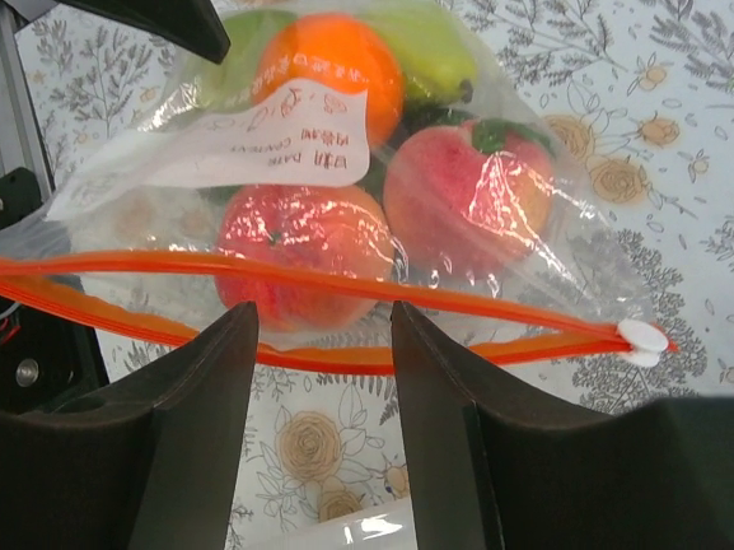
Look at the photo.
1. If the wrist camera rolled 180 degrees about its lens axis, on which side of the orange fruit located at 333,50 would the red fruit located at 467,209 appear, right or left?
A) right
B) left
B) left
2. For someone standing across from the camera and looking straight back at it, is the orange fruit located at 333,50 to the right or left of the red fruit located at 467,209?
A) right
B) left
A) right
